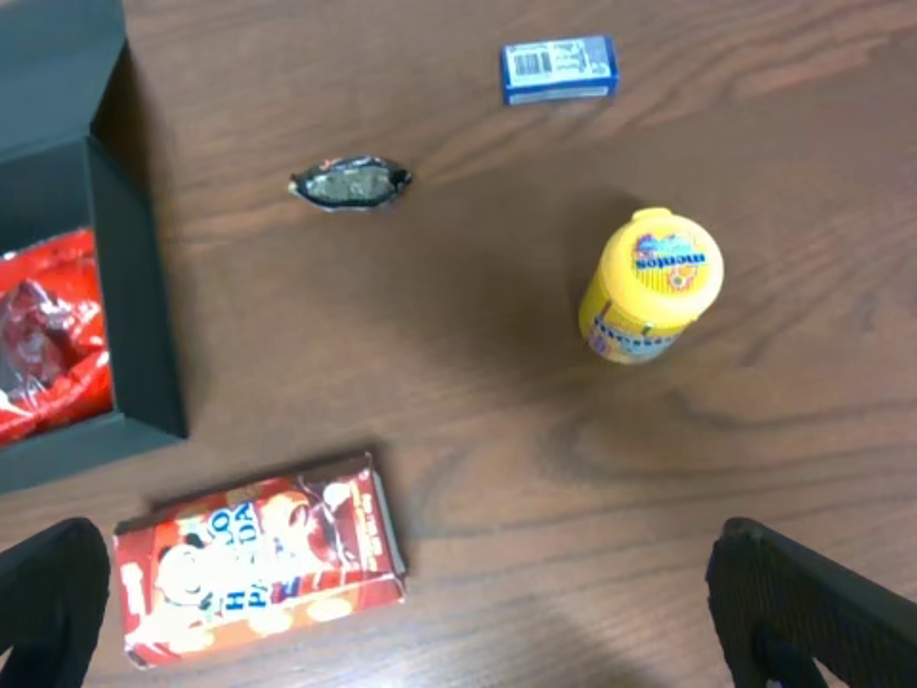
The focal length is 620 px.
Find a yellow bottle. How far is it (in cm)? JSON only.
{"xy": [654, 287], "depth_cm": 29.3}
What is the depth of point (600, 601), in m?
0.333
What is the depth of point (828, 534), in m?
0.333
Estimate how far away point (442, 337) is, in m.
0.391
